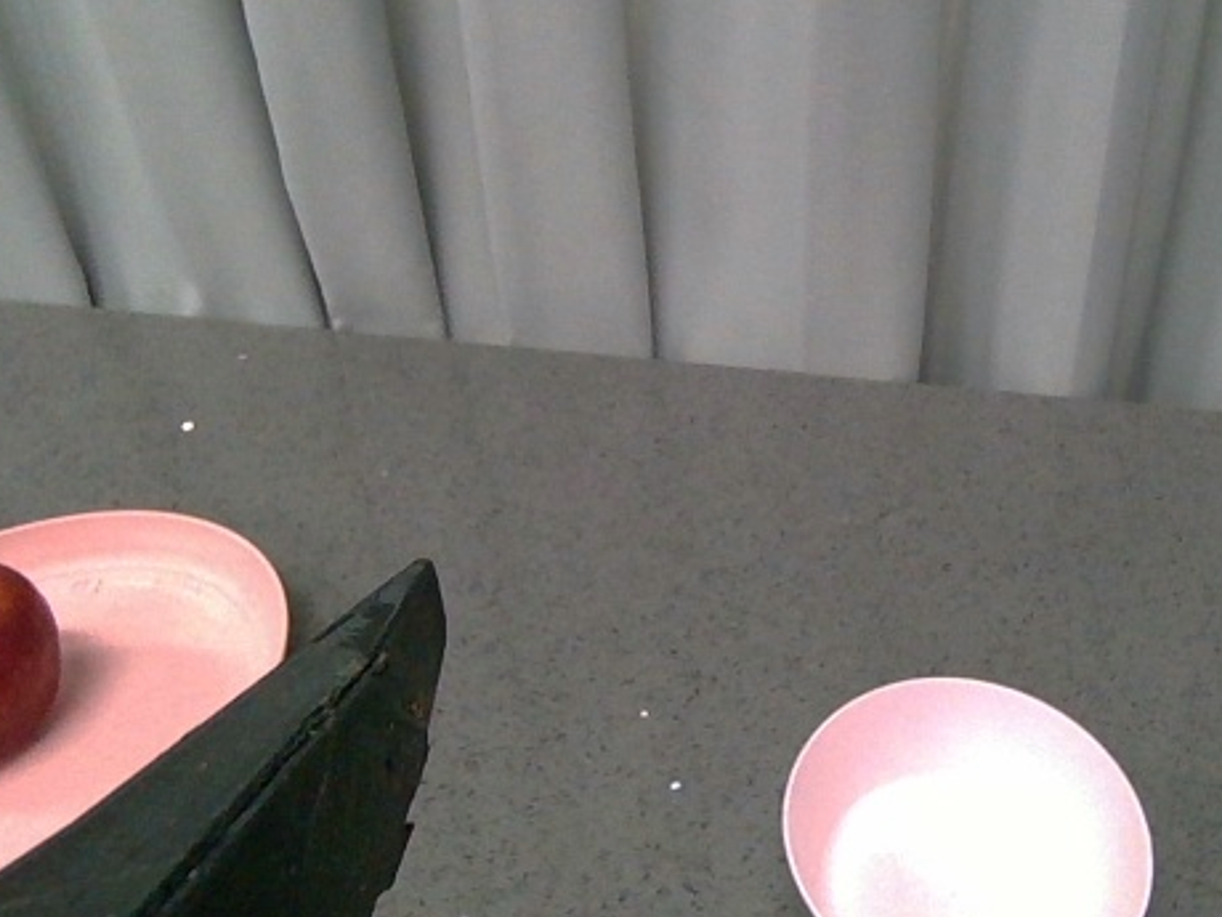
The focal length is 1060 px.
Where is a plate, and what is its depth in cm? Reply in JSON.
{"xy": [168, 604], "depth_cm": 49.8}
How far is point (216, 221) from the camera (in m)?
0.682
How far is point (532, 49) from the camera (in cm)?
58.5
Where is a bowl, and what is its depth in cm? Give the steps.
Position in the image: (965, 830)
Opposite edges: (785, 826), (1146, 826)
Size in the image = 1146 − 785 = 361 px
Actual size ≈ 12.4 cm
Distance from the camera = focal length × actual size / size in the image = 1060 × 12.4 / 361 = 36.4 cm
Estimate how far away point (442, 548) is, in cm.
54.3
